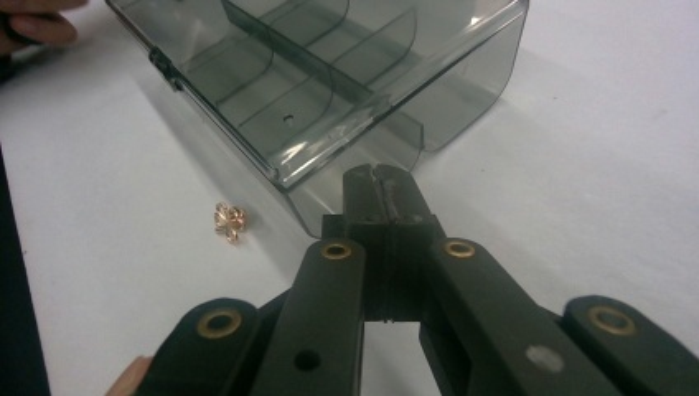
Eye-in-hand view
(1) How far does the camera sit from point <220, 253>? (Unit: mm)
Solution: The camera is 156 mm from point <220, 253>.
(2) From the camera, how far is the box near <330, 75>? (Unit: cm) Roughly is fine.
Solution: About 18 cm from the camera.
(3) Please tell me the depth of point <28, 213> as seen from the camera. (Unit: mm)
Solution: 192 mm.
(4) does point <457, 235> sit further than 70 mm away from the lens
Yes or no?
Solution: yes
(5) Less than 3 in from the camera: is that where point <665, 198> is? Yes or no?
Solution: no
